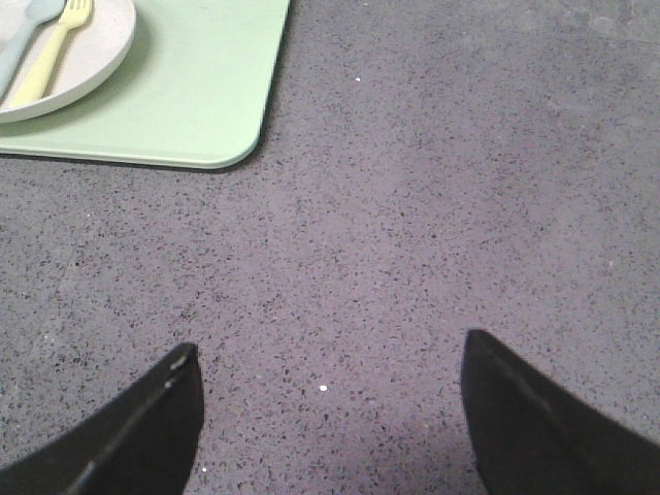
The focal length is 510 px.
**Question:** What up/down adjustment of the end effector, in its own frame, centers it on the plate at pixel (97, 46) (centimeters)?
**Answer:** up 6.8cm

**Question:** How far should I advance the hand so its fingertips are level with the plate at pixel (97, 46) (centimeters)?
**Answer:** approximately 37.8cm

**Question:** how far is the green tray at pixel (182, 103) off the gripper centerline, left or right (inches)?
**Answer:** left 4.8in

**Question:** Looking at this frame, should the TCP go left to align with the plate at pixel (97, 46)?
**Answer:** yes

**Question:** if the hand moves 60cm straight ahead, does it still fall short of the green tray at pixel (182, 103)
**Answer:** no

